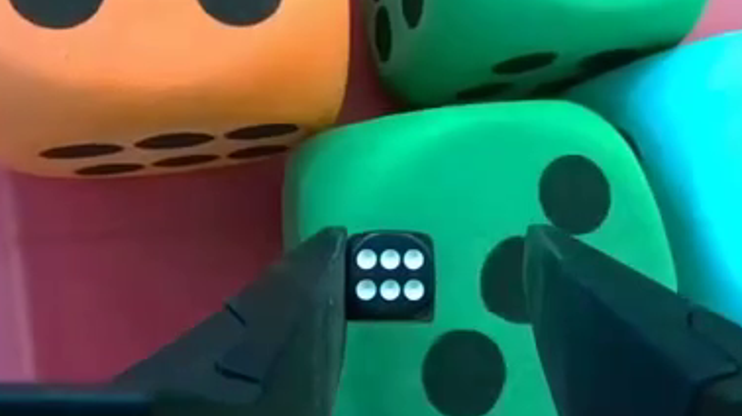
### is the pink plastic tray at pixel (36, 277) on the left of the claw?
yes

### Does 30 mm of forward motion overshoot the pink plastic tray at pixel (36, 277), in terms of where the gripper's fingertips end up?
no

